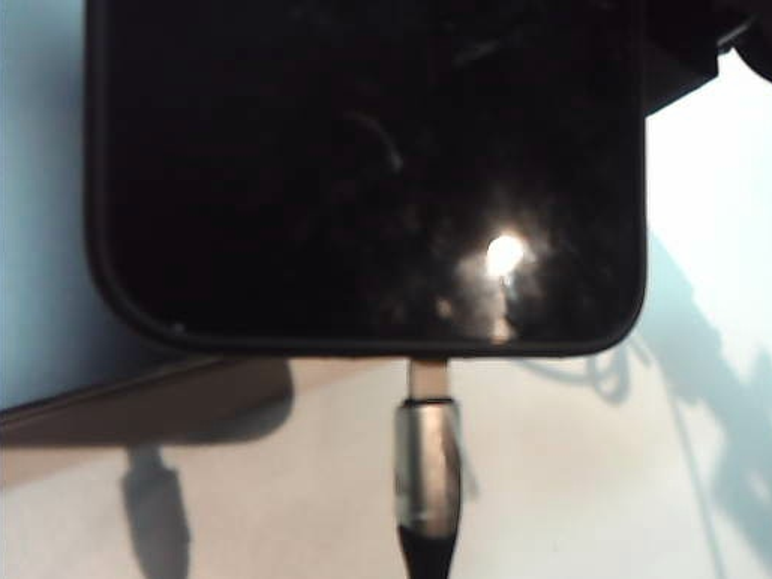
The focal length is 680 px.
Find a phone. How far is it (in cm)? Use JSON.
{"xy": [363, 167], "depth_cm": 9.5}
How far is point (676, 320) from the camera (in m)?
0.309
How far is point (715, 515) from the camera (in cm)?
27.7
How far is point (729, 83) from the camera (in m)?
0.445
